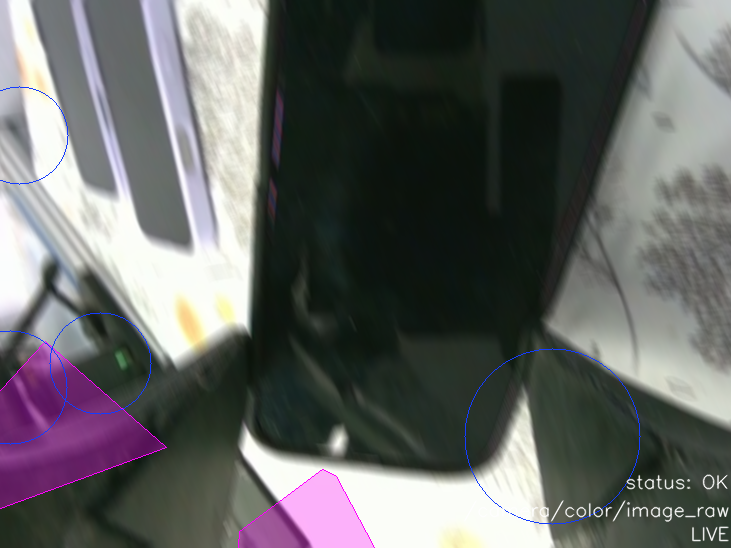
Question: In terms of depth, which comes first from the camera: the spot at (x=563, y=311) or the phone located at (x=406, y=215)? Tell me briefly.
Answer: The closer one is the phone located at (x=406, y=215).

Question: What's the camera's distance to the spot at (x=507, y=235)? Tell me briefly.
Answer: Estimated at 0.126 metres.

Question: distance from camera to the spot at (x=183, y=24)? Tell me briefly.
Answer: About 0.239 metres.

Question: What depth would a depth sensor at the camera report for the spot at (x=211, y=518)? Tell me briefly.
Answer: Somewhere near 0.111 metres.

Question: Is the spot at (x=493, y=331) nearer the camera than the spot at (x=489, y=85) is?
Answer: no

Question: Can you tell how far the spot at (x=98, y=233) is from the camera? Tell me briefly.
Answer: 0.414 metres, roughly.

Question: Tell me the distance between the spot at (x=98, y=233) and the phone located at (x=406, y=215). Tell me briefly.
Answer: Somewhere around 0.356 metres.

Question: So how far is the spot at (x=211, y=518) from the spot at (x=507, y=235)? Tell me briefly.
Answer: Roughly 0.088 metres.

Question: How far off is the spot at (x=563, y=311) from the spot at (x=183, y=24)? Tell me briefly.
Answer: I get 0.202 metres.

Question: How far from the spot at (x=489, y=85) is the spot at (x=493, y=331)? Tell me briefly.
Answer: The distance is about 0.059 metres.

